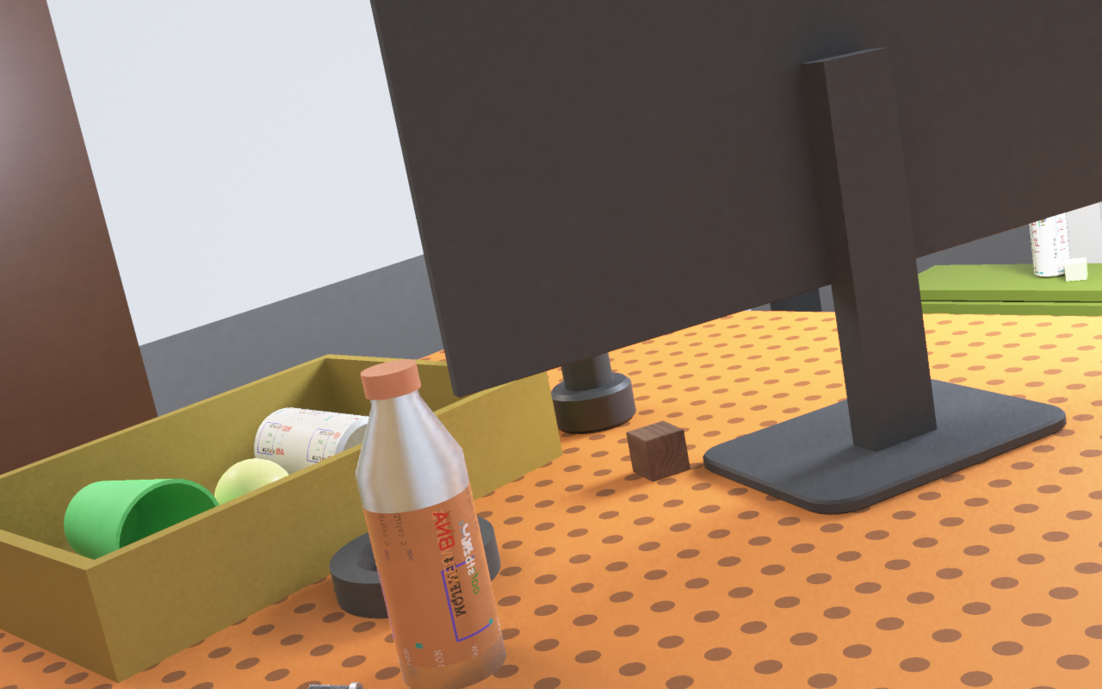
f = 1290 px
**Question:** From where the camera sits, does the point at (137, 517) lie nearer than the bottle at pixel (425, 537)?
**Answer:** no

**Question:** If you stretched a string from the cube at pixel (658, 450) straight to the bottle at pixel (425, 537), how long would it be, in cm?
**Answer:** about 31.0 cm

**Question:** Out of the point at (1013, 331) and the monitor at pixel (742, 193), which one is the farther away?
**Answer:** the point at (1013, 331)

**Question:** What depth does the camera see the point at (409, 90) at, in cm?
**Answer:** about 74.7 cm

**Question:** How far into the scene is the cube at pixel (658, 450), counting from the camera, in cm?
**Answer:** about 95.1 cm

**Question:** Looking at this photo, what's the depth of the point at (753, 282), in cm?
**Answer:** about 86.8 cm

**Question:** Who's closer to the camera, the point at (455, 223) or the point at (653, 450)?
**Answer:** the point at (455, 223)

